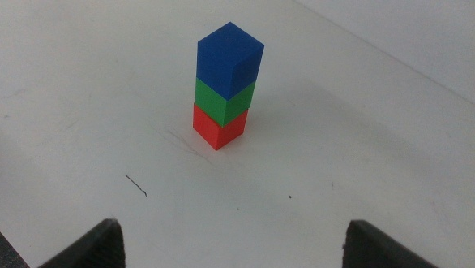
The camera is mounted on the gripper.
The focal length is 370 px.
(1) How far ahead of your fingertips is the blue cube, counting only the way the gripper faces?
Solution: The axial distance from the jaws to the blue cube is 28.0 centimetres.
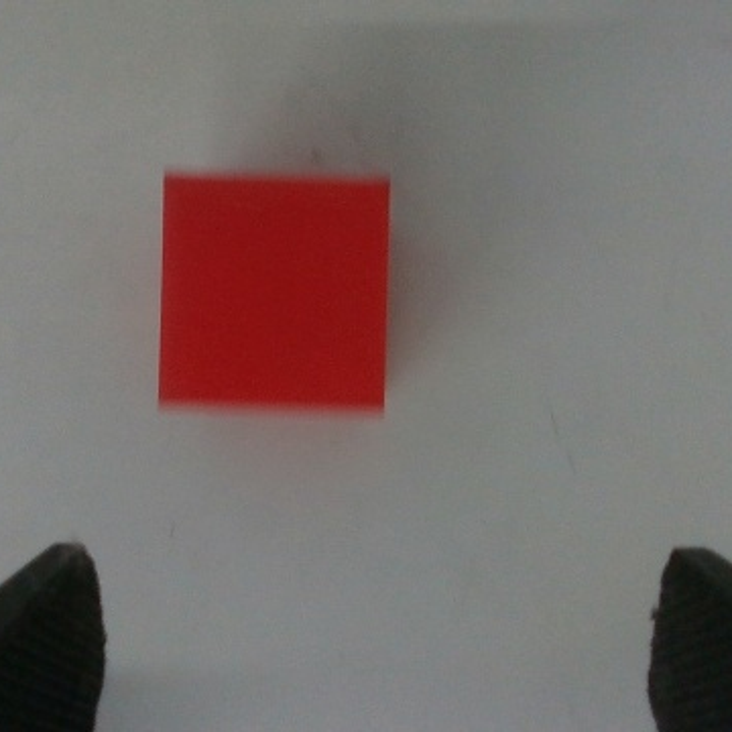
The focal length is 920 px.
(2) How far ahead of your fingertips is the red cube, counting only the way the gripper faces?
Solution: The axial distance from the jaws to the red cube is 9.8 centimetres.
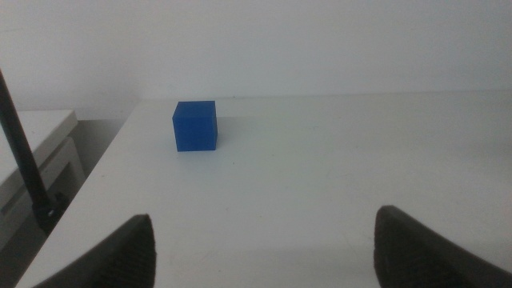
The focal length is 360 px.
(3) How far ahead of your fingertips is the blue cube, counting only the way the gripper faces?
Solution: The axial distance from the jaws to the blue cube is 34.6 centimetres.
